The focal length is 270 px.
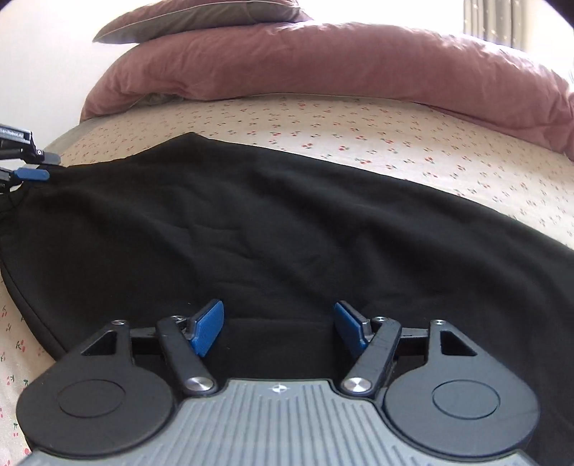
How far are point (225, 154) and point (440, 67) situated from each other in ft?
1.433

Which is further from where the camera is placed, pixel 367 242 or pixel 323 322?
pixel 367 242

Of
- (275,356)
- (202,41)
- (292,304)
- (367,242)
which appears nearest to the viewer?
(275,356)

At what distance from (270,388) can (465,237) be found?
0.209 metres

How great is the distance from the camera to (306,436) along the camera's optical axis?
0.042m

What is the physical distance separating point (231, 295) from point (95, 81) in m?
1.618

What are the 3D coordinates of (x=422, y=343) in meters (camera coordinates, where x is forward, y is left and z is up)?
(0.081, -0.051, -0.035)

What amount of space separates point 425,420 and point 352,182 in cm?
22.7

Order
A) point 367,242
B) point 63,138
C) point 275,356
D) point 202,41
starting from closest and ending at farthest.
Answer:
point 275,356 → point 367,242 → point 202,41 → point 63,138

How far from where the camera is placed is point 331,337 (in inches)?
5.88

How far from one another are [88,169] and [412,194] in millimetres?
447

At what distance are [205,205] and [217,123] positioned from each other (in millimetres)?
249

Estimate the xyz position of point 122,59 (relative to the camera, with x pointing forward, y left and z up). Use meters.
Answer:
(0.531, 0.456, 0.543)

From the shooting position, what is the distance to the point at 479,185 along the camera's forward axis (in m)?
0.251

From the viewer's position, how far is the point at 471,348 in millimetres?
64

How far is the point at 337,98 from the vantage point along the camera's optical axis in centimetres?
47.5

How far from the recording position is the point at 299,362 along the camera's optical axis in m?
0.143

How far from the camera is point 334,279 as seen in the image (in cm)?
17.7

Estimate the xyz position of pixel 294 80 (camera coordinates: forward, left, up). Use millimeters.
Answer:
(442, -28, 317)

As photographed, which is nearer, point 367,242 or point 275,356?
point 275,356

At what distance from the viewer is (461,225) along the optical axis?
0.196 meters

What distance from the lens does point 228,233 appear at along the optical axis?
0.705 feet

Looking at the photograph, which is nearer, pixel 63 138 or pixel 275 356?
pixel 275 356
